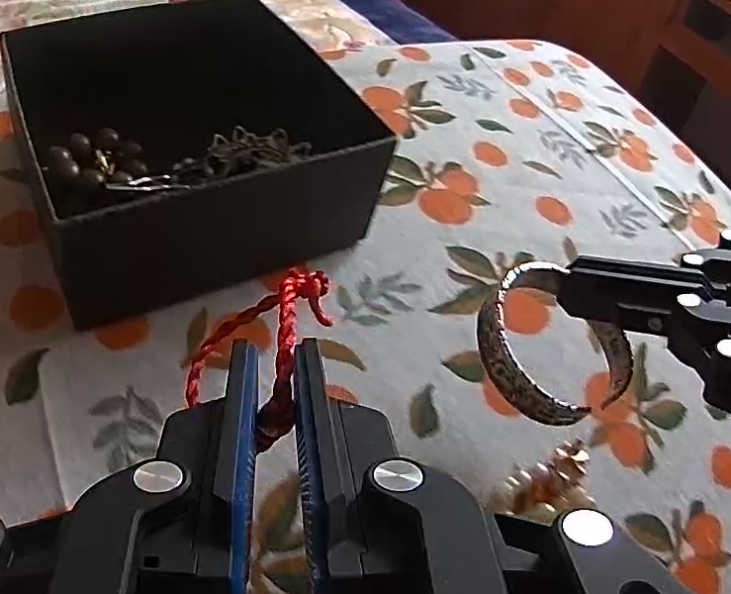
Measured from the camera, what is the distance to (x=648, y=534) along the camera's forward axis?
0.204 meters

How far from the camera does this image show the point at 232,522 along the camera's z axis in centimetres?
7.8

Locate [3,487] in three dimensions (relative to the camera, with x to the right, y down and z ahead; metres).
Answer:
(-0.109, 0.064, 0.160)

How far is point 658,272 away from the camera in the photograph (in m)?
0.198

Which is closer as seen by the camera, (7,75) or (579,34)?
(7,75)

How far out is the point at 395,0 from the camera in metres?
1.120

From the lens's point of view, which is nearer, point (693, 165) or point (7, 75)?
point (7, 75)

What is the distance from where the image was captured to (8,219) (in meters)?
0.221

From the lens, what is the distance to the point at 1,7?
0.834m

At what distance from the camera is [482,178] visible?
0.311 m

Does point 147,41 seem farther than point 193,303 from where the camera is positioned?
Yes

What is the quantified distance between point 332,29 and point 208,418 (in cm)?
99.3

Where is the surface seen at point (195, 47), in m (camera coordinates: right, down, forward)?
(-0.080, -0.119, 0.266)

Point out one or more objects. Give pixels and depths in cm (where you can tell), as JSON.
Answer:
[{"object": "silver cuff bangle", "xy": [515, 375]}, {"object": "black open box", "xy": [278, 207], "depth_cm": 20.9}, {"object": "red cord bracelet", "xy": [293, 311]}]

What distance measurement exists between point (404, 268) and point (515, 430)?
0.083 meters

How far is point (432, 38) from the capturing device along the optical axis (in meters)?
1.023

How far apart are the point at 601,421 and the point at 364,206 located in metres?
0.131

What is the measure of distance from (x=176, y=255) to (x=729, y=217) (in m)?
0.348
